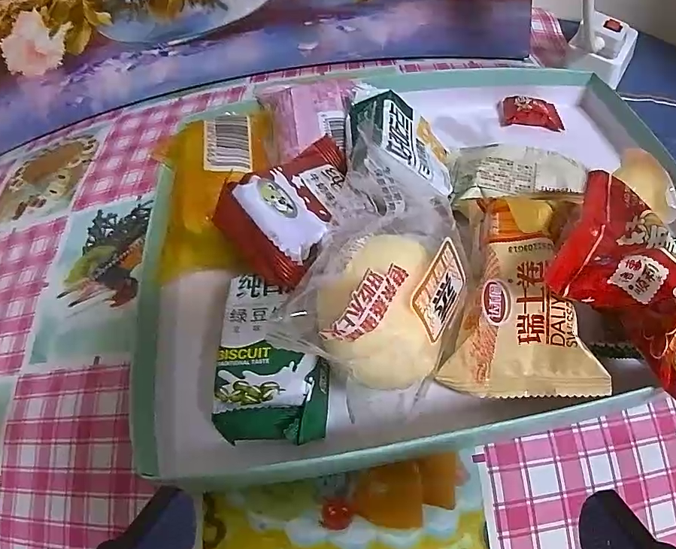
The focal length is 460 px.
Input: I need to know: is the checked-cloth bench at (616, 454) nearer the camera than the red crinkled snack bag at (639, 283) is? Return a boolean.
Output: false
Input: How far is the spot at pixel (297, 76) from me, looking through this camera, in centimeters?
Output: About 36.0 cm from the camera.
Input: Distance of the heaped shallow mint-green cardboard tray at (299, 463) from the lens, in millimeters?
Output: Maybe 143 mm.
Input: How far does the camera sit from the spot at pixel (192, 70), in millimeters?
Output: I'd say 363 mm.
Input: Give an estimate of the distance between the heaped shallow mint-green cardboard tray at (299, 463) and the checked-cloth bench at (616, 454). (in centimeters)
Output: Best guess: 12.9 cm.
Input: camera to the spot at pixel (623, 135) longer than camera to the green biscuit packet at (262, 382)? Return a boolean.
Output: true
